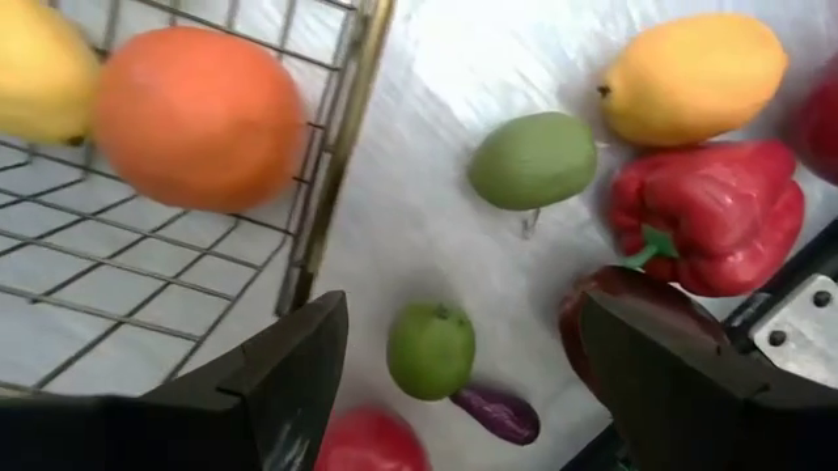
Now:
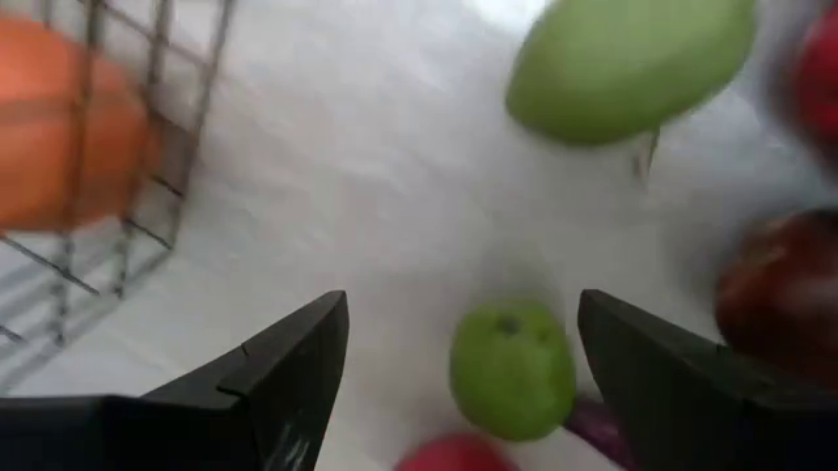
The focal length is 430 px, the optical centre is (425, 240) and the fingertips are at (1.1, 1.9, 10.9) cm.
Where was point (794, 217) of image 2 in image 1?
[601, 267]
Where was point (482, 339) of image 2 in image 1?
[424, 319]
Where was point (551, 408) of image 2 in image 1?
[460, 374]
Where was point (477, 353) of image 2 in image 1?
[418, 329]
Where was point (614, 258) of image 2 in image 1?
[502, 281]
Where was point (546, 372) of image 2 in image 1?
[460, 348]
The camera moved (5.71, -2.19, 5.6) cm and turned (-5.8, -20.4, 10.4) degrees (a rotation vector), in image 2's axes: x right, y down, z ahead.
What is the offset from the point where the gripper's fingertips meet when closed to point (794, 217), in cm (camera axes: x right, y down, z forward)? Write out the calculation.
In image 1: (601, 267)
Lens distortion: small
With the camera's turn undone = (601, 267) rotated by (5.8, 20.4, -10.4) degrees = (820, 167)
Parallax in y = 167 − 217 = -50 px
Pixels from centre = 167 − 240 = -73 px
Depth = (focal length × move down − pixels from centre × move ahead) ÷ parallax = (430 × (-2.19) − (-73) × 5.6) ÷ (-50) = (-941.7 − (-408.8)) ÷ (-50) = -532.9 ÷ (-50) = 10.7 cm
Right of the camera = (x − centre x) × depth ÷ focal length = (794 − 425) × 10.7 ÷ 430 = 9.2 cm
Down from the camera = (y − centre y) × depth ÷ focal length = (217 − 240) × 10.7 ÷ 430 = -0.6 cm
From the fingertips = (right, down, depth) − fingertips = (9.2, -0.6, 10.7) − (1.1, 1.9, 10.9) = (8.1, -2.5, -0.2) cm
Between the fingers? no
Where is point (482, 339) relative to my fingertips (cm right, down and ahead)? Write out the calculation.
In image 1: (424, 319)
Lens distortion: small
With the camera's turn undone = (424, 319) rotated by (5.8, 20.4, -10.4) degrees = (594, 263)
Parallax in x = 594 − 482 = 112 px
Pixels from centre = 594 − 425 = 169 px
Depth = (focal length × move right − pixels from centre × move ahead) ÷ parallax = (430 × 5.71 − 169 × 5.6) ÷ 112 = (2455.3 − 946.4) ÷ 112 = 1508.9 ÷ 112 = 13.5 cm
Right of the camera = (x − centre x) × depth ÷ focal length = (482 − 425) × 13.5 ÷ 430 = 1.8 cm
Down from the camera = (y − centre y) × depth ÷ focal length = (339 − 240) × 13.5 ÷ 430 = 3.1 cm
From the fingertips = (right, down, depth) − fingertips = (1.8, 3.1, 13.5) − (1.1, 1.9, 10.9) = (0.7, 1.2, 2.6) cm
Between the fingers? no
